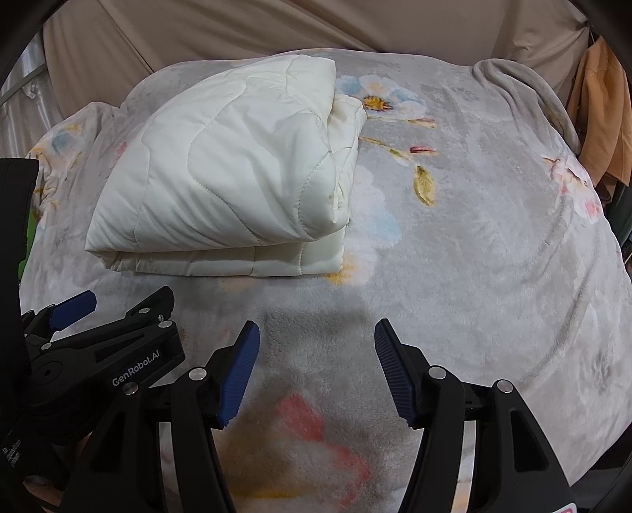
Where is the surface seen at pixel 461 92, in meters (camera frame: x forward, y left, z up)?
(0.355, -0.304, 0.369)

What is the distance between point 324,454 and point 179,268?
19.2 centimetres

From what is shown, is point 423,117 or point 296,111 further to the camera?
point 423,117

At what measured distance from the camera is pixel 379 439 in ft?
0.449

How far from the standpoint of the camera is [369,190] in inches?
9.81

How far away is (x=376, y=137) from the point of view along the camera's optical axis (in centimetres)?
30.1

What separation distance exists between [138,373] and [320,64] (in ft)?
0.964

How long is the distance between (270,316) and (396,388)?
0.124 m

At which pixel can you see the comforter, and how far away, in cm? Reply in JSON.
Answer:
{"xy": [237, 173], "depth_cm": 12.8}

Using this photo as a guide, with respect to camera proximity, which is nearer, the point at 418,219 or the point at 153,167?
the point at 153,167

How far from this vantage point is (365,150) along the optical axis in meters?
0.287

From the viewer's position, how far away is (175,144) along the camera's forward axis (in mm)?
140

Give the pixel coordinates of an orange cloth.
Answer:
(600, 110)

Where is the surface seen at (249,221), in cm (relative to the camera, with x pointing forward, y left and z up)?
(13.1, 3.8, 2.5)

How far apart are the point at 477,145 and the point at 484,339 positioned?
1.008ft

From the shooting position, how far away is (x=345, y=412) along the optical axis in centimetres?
15.0

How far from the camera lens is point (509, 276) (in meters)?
0.192

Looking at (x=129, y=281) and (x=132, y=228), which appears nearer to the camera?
(x=132, y=228)

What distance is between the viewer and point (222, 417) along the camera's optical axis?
0.198 feet
